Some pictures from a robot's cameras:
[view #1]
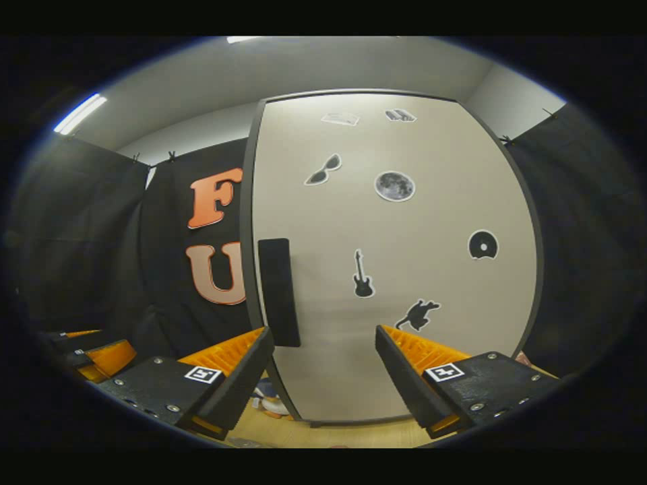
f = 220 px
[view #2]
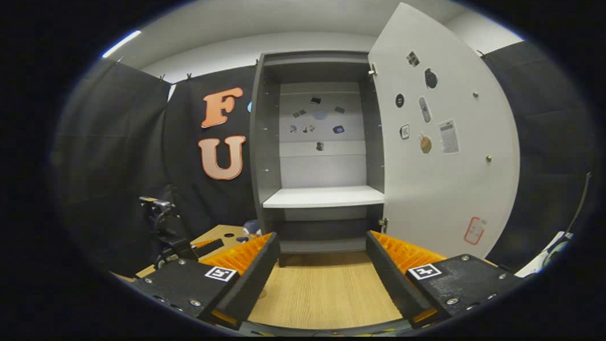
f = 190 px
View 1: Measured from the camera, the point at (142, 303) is 0.63 m away.
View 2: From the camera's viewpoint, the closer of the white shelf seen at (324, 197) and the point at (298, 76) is the white shelf seen at (324, 197).
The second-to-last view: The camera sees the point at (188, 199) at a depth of 0.69 m.
